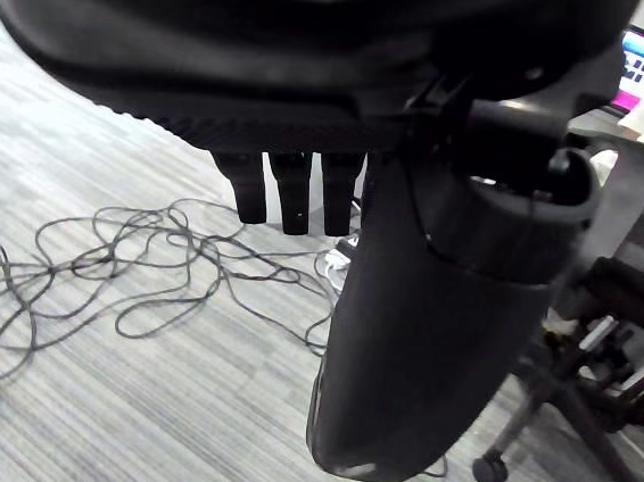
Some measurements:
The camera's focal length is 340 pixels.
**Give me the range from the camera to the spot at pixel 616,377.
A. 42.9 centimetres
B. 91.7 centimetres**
B. 91.7 centimetres

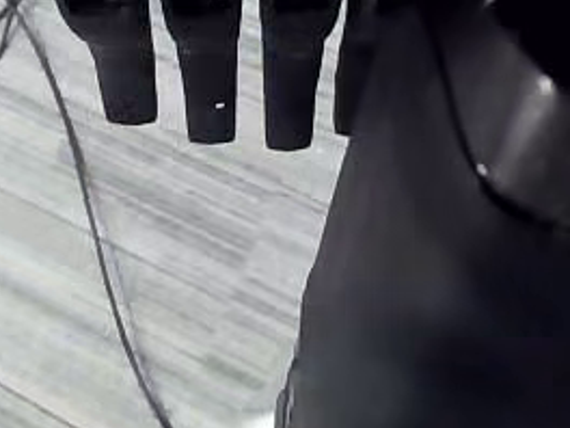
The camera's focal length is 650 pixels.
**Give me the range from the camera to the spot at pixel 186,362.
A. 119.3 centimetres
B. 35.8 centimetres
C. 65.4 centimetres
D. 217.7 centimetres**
C. 65.4 centimetres

